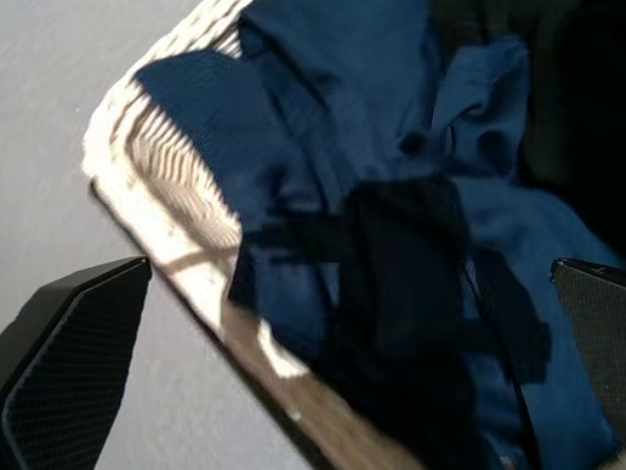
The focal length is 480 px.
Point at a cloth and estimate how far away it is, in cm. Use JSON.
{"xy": [596, 1], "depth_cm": 19.7}
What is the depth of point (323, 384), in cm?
19.5
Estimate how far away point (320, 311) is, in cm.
19.3
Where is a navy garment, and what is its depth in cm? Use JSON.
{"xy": [399, 253], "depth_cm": 18.7}
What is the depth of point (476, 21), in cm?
22.7
